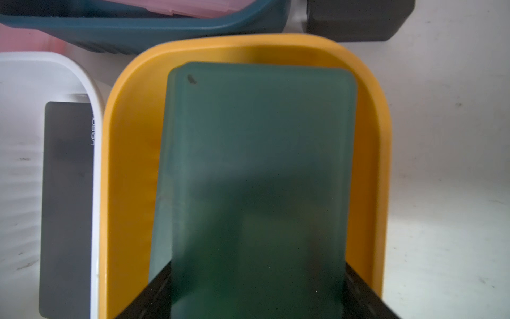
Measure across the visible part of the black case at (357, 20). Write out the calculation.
Physical size ≈ 6.4 cm
Edge pixels: (307, 20), (404, 20)
Size in the image = 404 - 307 = 97 px
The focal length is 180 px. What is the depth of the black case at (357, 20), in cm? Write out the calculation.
Distance = focal length * physical size / size in the image = 180 * 6.4 / 97 = 11.9 cm
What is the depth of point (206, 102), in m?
0.068
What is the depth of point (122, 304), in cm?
11.7
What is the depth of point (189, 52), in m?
0.101
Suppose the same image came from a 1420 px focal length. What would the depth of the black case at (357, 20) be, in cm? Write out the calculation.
Distance = focal length * physical size / size in the image = 1420 * 6.4 / 97 = 93.7 cm
